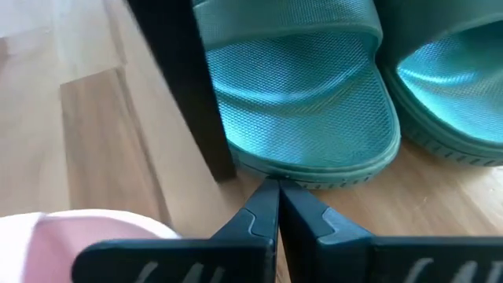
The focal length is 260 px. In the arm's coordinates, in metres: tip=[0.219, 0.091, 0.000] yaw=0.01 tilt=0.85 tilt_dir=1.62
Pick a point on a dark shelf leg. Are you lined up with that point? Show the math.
Dark shelf leg: pixel (189, 102)
Going straight down, the gripper lands at: (279, 199)
Error right in the picture ≈ -0.026 m
Error up in the picture ≈ 0.006 m
Picture right, in the arm's axes = (cos(yaw), sin(yaw)) = (cos(0.01), sin(0.01)) = (1.000, 0.010)
Picture up, in the arm's axes = (-sin(yaw), cos(yaw)) = (-0.010, 1.000)
Move = error right × picture right + error up × picture up = -0.026 × (1.000, 0.010) + 0.006 × (-0.010, 1.000) = (-0.026, 0.006) m
New position = tip + move = (0.219, 0.091) + (-0.026, 0.006) = (0.193, 0.097) m
Length of the move = √((-0.026)² + 0.006²) = 0.027 m
Lined up (within 0.02 m)? 0.027 ≥ 0.02, so no
